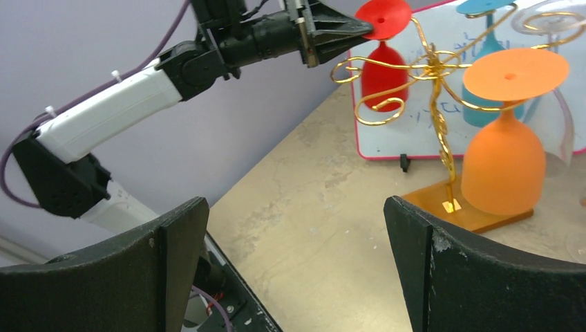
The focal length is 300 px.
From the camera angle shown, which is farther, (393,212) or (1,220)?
(1,220)

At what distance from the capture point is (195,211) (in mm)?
130

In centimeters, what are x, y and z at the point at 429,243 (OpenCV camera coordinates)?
(4.4, 2.4, 10.0)

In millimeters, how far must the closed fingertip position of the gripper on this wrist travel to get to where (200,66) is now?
315

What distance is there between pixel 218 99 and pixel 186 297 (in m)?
0.775

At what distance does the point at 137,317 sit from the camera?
8.4 cm

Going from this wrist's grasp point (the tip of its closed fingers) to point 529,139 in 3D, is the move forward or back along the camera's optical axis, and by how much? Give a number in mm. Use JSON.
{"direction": "forward", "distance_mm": 143}

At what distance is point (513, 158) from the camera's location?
29.7cm

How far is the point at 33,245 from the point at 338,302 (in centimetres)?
71.1

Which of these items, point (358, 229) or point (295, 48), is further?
point (358, 229)

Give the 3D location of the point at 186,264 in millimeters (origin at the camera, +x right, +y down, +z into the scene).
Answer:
(-45, 38, 121)

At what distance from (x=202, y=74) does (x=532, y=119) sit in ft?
1.338

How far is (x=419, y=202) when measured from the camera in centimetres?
58.0

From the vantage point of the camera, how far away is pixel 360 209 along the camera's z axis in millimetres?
655

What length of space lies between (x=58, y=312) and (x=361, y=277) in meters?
0.549

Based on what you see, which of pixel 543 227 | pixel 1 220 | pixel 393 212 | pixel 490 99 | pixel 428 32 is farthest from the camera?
pixel 1 220

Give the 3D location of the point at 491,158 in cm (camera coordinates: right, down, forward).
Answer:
(20.0, -1.3, 30.9)

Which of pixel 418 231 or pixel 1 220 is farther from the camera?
pixel 1 220

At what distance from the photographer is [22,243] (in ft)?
2.223

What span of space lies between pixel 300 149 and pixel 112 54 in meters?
0.512

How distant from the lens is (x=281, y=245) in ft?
2.242

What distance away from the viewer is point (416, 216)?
0.366 ft

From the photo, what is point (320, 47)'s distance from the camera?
404 millimetres

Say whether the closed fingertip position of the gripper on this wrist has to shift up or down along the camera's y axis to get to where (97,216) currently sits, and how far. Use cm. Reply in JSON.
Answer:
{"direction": "down", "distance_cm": 5.3}

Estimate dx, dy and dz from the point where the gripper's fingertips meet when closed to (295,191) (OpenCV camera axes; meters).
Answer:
(-0.007, 0.037, 0.633)

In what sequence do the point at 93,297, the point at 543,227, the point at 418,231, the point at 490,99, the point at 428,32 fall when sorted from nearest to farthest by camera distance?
the point at 93,297 < the point at 418,231 < the point at 490,99 < the point at 543,227 < the point at 428,32

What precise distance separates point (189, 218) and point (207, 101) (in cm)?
75.2
